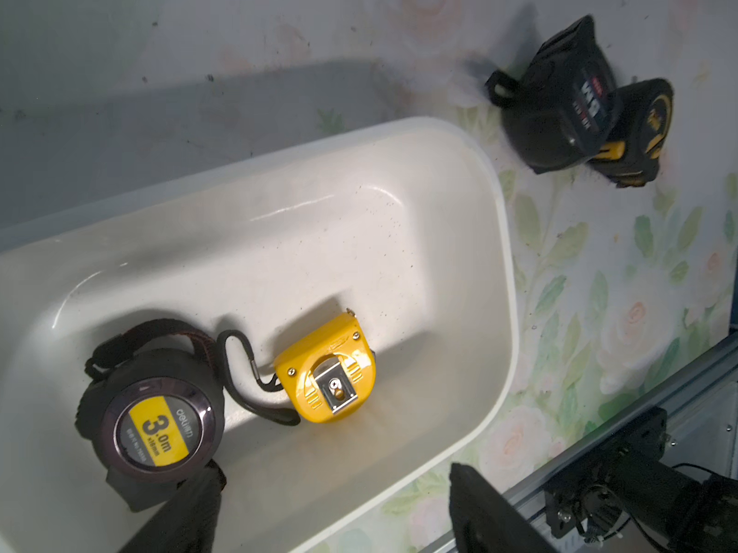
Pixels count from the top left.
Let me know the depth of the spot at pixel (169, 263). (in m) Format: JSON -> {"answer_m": 0.153}
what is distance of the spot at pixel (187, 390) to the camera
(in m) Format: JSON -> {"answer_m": 0.133}
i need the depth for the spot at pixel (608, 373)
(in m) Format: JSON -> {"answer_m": 0.368}
